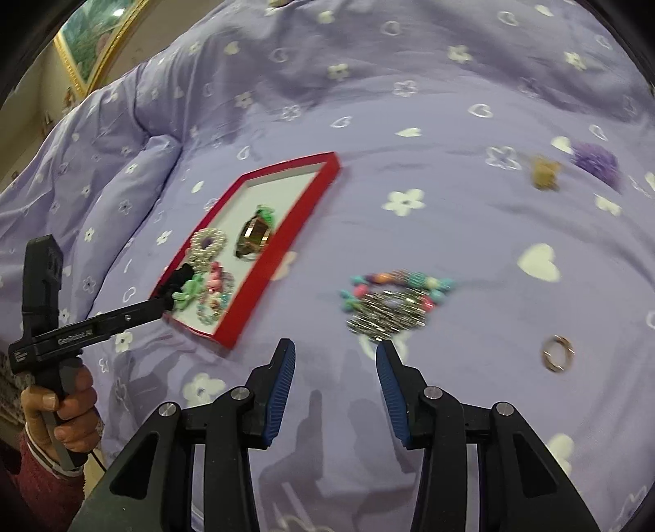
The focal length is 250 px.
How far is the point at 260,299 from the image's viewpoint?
236 mm

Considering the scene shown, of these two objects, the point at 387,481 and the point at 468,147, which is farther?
the point at 468,147

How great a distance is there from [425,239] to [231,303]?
17.9cm

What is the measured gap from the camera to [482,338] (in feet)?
0.47

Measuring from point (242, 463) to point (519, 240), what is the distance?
233mm

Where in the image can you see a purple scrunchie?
[596, 162]

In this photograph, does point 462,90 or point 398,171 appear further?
point 462,90

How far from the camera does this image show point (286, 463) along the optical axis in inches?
4.85

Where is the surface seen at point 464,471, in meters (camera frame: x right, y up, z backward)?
(0.033, -0.048, -0.043)

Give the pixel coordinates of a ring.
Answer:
(557,354)

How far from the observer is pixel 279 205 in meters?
0.34

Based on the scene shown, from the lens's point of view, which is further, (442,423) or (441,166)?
(441,166)

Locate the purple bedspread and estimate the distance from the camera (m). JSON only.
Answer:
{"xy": [409, 102], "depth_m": 0.344}

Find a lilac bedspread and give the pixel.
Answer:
[409,61]

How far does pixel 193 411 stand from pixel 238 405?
0.063ft

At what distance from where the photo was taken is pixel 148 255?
1.434 feet

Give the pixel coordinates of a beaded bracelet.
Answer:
(393, 303)

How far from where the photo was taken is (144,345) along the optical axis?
0.27 meters

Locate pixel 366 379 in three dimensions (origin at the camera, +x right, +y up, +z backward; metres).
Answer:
(0.022, -0.064, -0.152)

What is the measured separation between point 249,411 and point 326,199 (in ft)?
0.89

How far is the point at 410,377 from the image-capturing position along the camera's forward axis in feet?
0.29

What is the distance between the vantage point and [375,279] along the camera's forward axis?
7.75 inches
